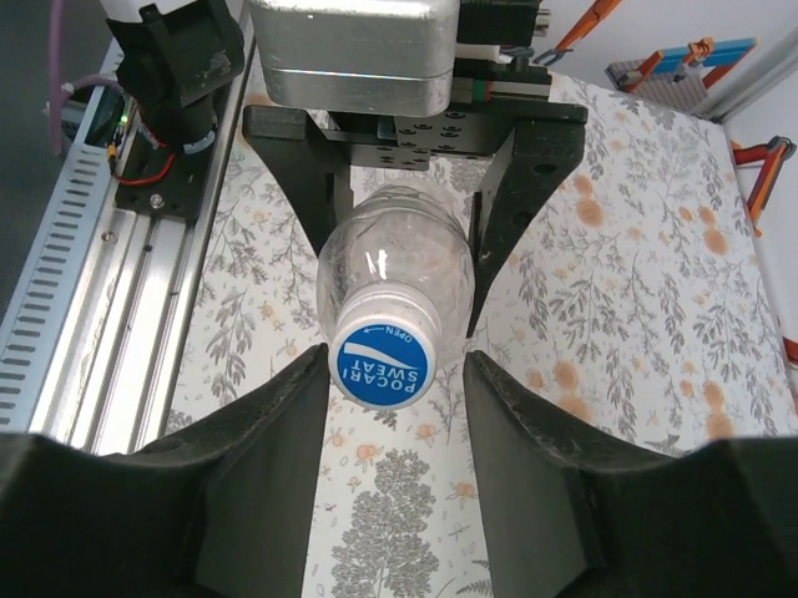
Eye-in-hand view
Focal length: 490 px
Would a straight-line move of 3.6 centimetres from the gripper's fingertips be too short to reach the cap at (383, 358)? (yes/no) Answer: no
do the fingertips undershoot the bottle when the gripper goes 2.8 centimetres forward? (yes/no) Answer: no
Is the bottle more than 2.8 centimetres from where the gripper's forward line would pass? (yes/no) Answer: no
